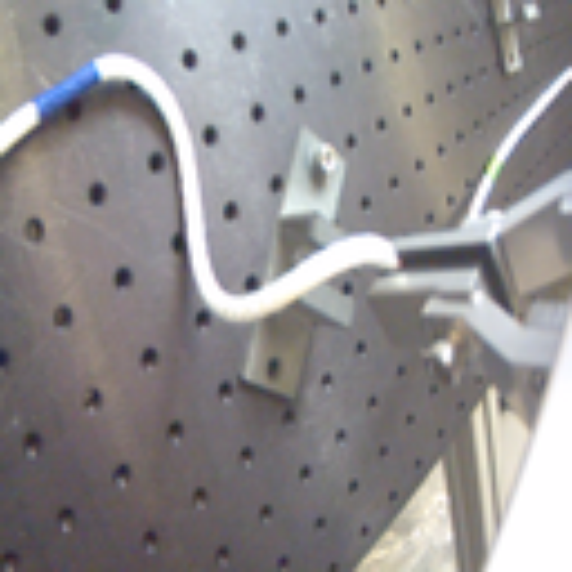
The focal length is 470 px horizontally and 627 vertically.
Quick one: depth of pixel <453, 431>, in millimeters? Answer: About 300 millimeters
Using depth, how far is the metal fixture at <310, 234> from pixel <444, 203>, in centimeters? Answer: About 13.7 centimeters
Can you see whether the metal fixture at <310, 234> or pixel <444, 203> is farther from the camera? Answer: Pixel <444, 203>
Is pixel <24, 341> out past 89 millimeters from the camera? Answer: Yes
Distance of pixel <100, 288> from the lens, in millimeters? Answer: About 160 millimeters
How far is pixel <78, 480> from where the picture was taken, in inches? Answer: About 6.1 inches
